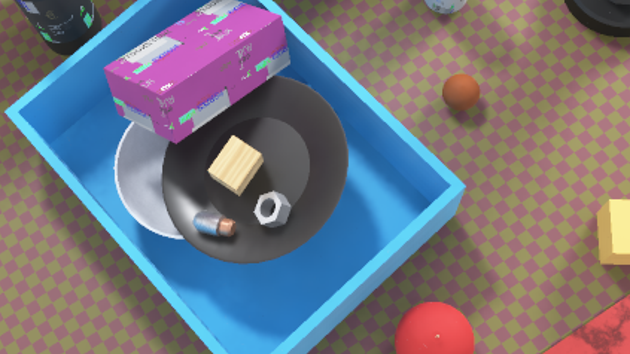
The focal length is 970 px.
<question>Say whether the box @ column 198, row 67 is located less than 2 m from the camera that shot this. Return JSON.</question>
<answer>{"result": true}</answer>
<question>Work out how far the box @ column 198, row 67 is from the nut @ column 277, row 213. [metres] A rough figure will do. Return JSON.</question>
<answer>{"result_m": 0.17}</answer>
<question>Quick one: depth of point column 107, row 34? [metres] A rough figure will do. Return JSON.</question>
<answer>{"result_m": 1.06}</answer>
<question>Tell me the distance from the camera to point column 237, row 29. [metres] A rough figure will do. Return JSON.</question>
<answer>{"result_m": 1.04}</answer>
<question>How far is the nut @ column 277, row 213 from where the picture was taken? [metres] A rough figure will do. Return JSON.</question>
<answer>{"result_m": 1.01}</answer>
